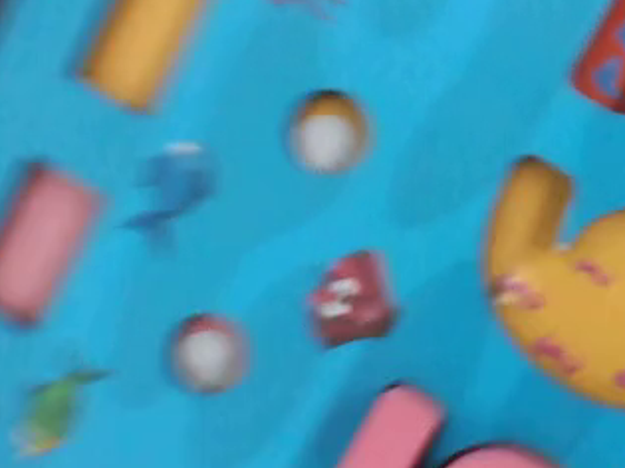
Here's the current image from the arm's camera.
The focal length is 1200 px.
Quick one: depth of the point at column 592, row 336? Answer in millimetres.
Approximately 172 mm.
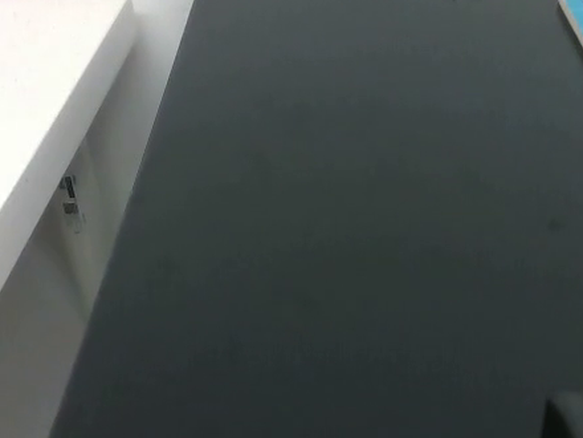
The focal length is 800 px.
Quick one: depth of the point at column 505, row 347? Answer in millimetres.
Approximately 306 mm.
